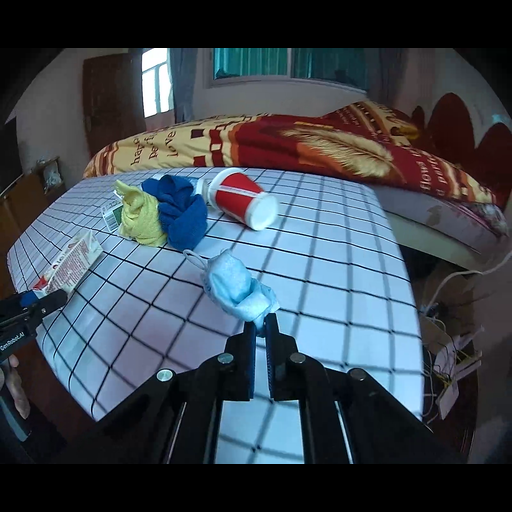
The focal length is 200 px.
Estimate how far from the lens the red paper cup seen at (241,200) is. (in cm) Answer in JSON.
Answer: {"answer_cm": 22.1}
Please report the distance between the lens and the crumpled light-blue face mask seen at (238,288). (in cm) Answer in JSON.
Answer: {"answer_cm": 9.9}
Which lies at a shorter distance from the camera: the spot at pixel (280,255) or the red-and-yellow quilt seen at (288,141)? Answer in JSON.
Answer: {"answer": "spot at pixel (280,255)"}
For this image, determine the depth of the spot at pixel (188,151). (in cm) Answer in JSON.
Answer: {"answer_cm": 47.6}
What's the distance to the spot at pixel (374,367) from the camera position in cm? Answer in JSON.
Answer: {"answer_cm": 12.2}
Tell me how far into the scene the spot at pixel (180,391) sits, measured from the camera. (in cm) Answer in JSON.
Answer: {"answer_cm": 6.1}
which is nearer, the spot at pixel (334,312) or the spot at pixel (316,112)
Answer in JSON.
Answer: {"answer": "spot at pixel (334,312)"}
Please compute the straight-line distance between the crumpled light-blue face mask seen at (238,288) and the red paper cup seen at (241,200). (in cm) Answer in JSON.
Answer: {"answer_cm": 15.2}
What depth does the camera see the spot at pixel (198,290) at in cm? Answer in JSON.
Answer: {"answer_cm": 18.4}
